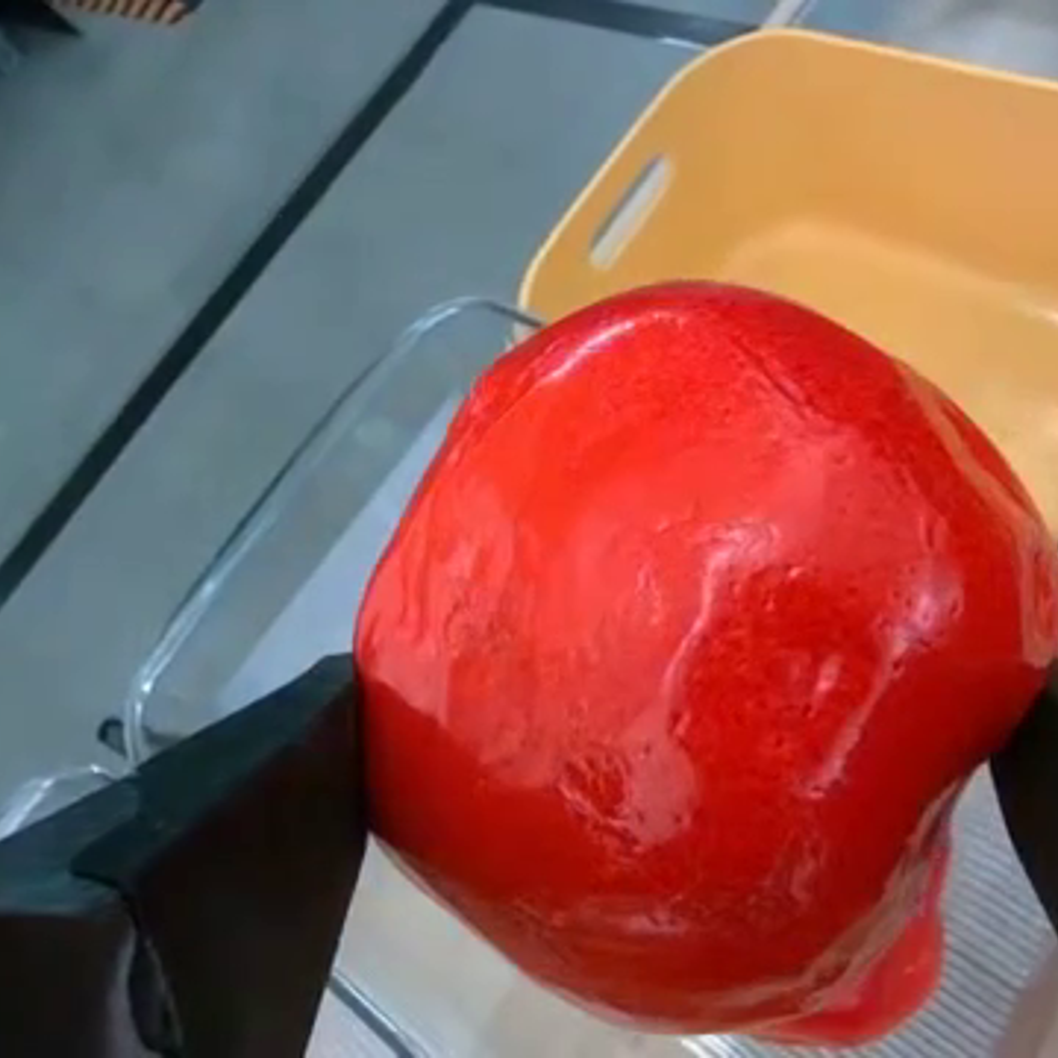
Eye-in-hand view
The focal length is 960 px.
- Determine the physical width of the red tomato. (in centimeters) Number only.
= 6.2
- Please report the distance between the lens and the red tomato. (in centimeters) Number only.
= 8.2
